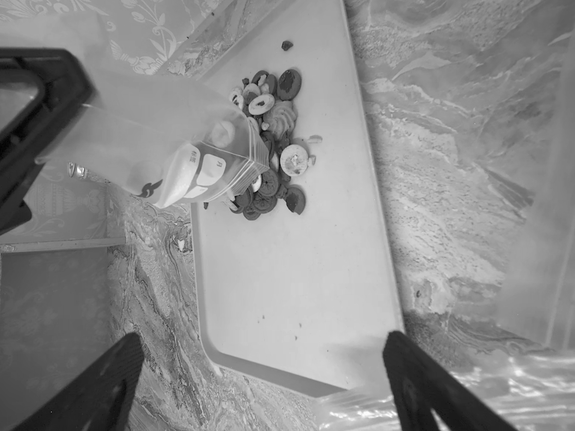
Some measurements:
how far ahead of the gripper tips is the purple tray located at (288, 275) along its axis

Projected onto the approach axis, the distance from the fingertips to the purple tray located at (288, 275) comes to 148 millimetres.

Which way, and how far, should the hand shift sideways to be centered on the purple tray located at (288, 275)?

To line the gripper up with the purple tray located at (288, 275), it needs to move 29 millimetres to the right.

